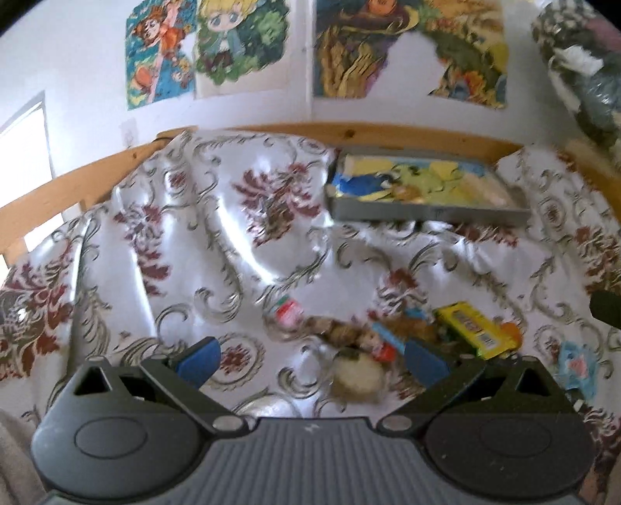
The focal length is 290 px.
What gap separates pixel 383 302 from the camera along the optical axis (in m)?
0.35

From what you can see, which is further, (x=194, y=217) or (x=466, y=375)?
(x=194, y=217)

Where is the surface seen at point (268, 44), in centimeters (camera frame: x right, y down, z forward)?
(-11.0, -55.8, 54.6)

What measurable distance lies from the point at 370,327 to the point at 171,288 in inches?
9.44

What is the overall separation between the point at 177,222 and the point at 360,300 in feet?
0.92

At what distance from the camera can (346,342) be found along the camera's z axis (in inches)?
11.41

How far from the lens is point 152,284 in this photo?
304 millimetres

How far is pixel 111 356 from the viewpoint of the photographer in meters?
0.18

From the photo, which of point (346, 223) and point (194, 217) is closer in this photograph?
point (194, 217)

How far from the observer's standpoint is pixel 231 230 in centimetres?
37.5

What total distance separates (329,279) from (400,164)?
385 mm

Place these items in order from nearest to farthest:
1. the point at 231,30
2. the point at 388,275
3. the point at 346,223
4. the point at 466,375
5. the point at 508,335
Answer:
1. the point at 466,375
2. the point at 508,335
3. the point at 388,275
4. the point at 346,223
5. the point at 231,30

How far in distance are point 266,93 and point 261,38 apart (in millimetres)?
156

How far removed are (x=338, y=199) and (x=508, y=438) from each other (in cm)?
42.1

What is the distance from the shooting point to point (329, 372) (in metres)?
0.27

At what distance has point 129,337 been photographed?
206 millimetres

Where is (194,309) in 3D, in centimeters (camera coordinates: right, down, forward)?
(-13.6, 4.5, 31.0)

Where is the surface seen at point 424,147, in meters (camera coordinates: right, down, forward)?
(0.262, -0.288, 0.600)

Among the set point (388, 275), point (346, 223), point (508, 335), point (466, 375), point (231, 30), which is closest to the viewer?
point (466, 375)

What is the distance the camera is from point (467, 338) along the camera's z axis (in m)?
0.28

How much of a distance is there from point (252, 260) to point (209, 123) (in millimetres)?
514

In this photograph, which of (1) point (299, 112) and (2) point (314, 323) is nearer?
(2) point (314, 323)

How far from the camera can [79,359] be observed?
0.18m
